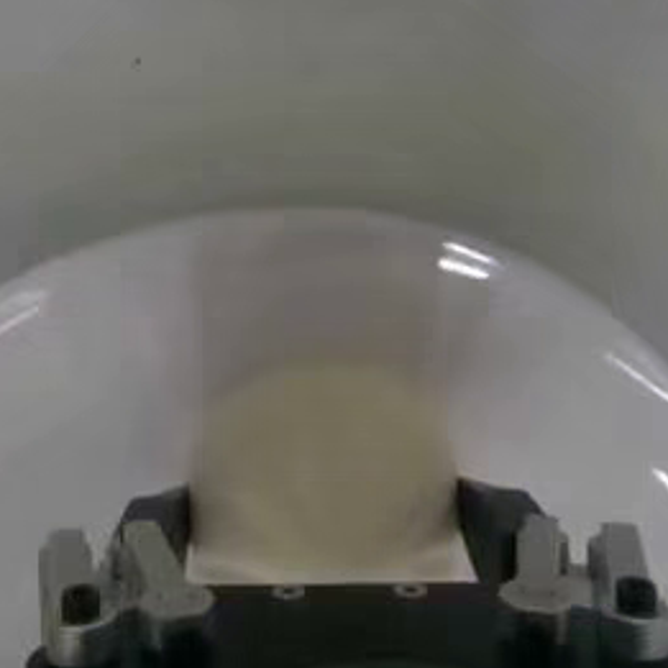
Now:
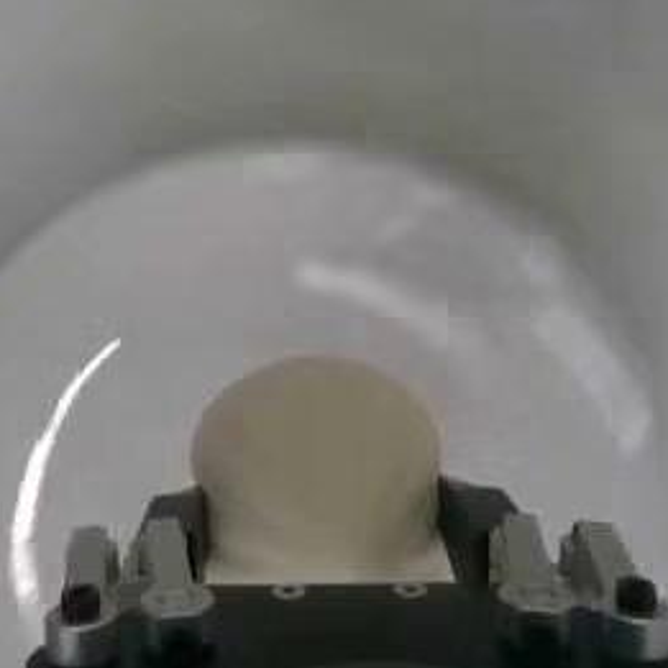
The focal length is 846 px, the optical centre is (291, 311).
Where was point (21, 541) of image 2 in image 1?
out of view
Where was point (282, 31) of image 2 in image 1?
[169, 57]
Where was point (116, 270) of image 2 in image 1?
out of view
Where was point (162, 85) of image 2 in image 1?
[13, 159]
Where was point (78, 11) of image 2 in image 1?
out of view
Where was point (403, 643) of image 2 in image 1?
on the gripper
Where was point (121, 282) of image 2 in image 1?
out of view
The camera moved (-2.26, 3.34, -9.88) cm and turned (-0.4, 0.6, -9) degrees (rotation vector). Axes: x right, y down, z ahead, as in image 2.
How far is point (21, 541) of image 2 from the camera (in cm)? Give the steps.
Match in image 1: out of view, so can't triangulate
Depth: about 33.6 cm
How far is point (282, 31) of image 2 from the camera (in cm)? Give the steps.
Match in image 1: (169, 57)
Lens distortion: small
Corrected for the turn = (169, 57) rotated by (0.4, -0.6, 9) degrees = (202, 34)
Disparity in x = 202 - 282 = -80 px
Pixels from centre = 202 - 291 = -89 px
Depth = (focal length * move right - pixels from centre * move ahead) / disparity = (846 * (-2.26) - (-89) * (-9.88)) / (-80) = (-1911.96 - 879.32) / (-80) = -2791.28 / (-80) = 34.9 cm
